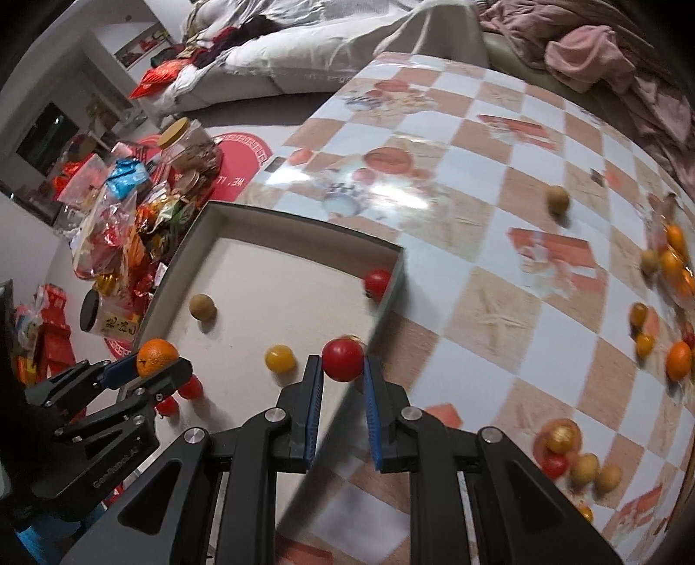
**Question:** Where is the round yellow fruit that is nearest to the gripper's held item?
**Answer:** It is inside the shallow box with the pale floor and grey sides.

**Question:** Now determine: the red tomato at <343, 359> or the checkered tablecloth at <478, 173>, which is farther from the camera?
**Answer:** checkered tablecloth

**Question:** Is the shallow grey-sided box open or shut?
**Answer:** Open

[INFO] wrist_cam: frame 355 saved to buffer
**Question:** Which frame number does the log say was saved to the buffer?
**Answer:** Frame 355

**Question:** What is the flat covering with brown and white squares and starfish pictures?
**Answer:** It is a checkered tablecloth.

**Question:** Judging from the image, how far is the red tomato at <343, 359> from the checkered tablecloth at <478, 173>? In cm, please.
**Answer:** 22

